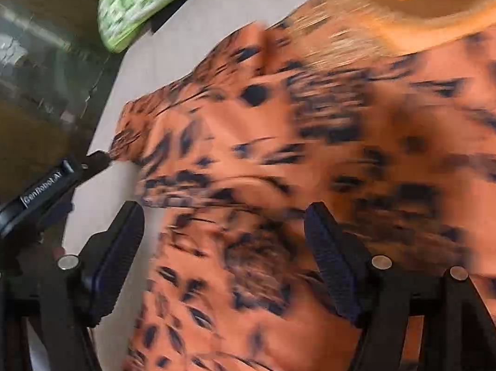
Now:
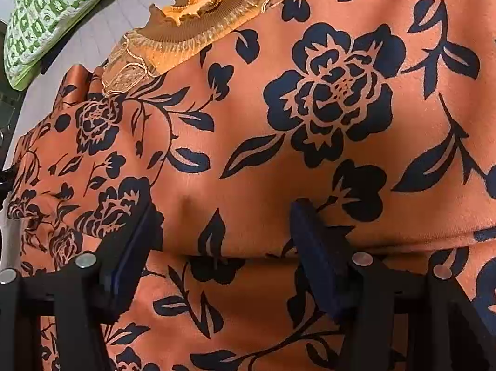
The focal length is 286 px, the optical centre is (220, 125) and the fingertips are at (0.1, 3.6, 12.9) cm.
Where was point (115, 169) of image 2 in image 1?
[379, 170]
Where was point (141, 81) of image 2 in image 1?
[380, 57]
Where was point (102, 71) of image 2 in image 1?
[290, 36]
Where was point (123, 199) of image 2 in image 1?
[404, 210]
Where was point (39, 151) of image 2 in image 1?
[201, 126]
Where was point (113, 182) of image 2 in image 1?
[380, 187]
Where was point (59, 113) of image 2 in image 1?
[243, 81]
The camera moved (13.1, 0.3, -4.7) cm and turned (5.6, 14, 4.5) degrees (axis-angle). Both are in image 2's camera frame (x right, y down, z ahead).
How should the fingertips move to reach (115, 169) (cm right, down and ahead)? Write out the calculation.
Match in image 1: (379, 170)
Lens distortion: too large to triangulate
Depth by eye ≈ 20.0 cm
Right of the camera ≈ -7.8 cm
Down from the camera ≈ 3.3 cm
Offset = (right, down, depth) - fingertips = (-7.8, 3.3, 20.0) - (0.1, 3.6, 12.9) = (-7.9, -0.3, 7.1) cm
Would closing now pinch that exact spot? no
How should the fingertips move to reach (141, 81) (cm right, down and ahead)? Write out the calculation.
Match in image 1: (380, 57)
Lens distortion: too large to triangulate
Depth by eye ≈ 24.5 cm
Right of the camera ≈ -7.0 cm
Down from the camera ≈ -3.9 cm
Offset = (right, down, depth) - fingertips = (-7.0, -3.9, 24.5) - (0.1, 3.6, 12.9) = (-7.1, -7.5, 11.6) cm
Would closing now pinch that exact spot? no
